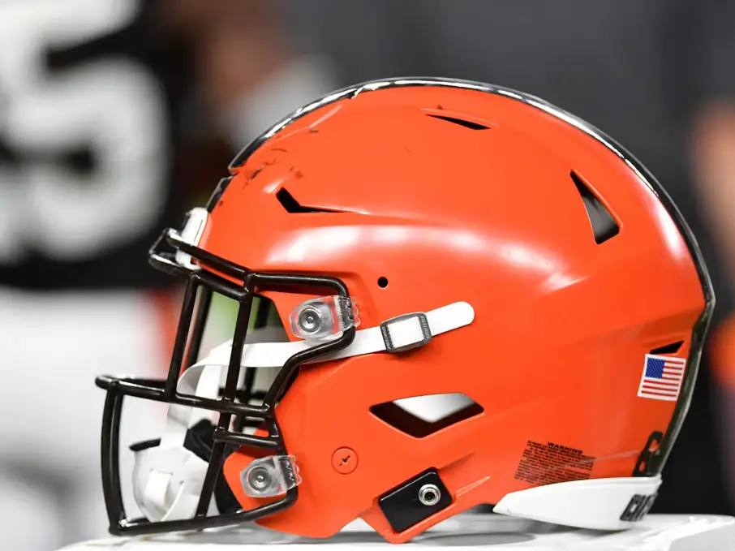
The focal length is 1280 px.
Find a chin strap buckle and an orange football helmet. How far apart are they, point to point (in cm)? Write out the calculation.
Chin strap buckle: at (406, 332), depth ≈ 67.9 cm
Orange football helmet: at (421, 323), depth ≈ 67.8 cm
Offset in the image plane ≈ 1.0 cm
Depth offset = 67.9 − 67.8 = 0.1 cm
Distance = √(offset in the image plane² + depth offset²) = √(1.0² + 0.1²) = 1.0 cm
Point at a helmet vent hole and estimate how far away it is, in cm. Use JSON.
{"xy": [426, 413], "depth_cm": 75.1}
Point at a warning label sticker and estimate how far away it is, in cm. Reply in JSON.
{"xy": [552, 463], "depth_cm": 70.0}
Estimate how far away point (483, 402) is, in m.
0.689
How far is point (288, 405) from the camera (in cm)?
69.4
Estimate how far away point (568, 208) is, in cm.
70.4
